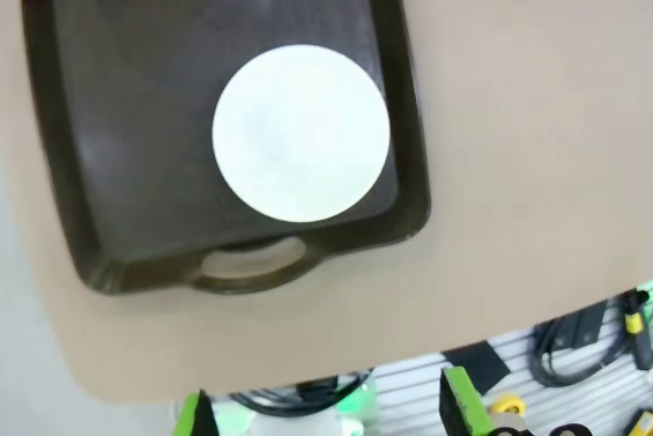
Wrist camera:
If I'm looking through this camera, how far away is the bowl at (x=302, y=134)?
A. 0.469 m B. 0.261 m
B

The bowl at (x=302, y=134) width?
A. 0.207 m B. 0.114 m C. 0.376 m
B

